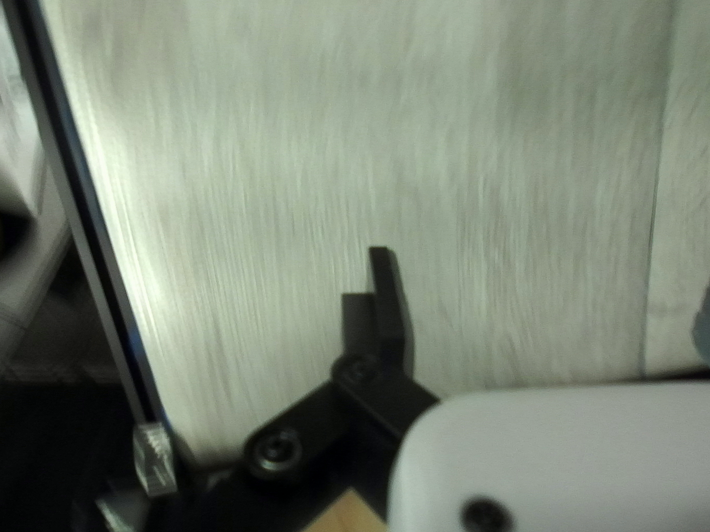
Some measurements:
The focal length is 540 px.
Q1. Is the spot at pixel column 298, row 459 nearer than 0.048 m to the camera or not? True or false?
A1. False

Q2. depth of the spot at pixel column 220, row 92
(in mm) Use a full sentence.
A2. The spot at pixel column 220, row 92 has a depth from the camera of 258 mm.

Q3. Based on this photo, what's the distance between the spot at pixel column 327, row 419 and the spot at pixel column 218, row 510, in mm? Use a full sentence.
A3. Taking depth into account, the spot at pixel column 327, row 419 and the spot at pixel column 218, row 510 are 25 mm apart.

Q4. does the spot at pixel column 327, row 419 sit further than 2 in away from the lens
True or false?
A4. True

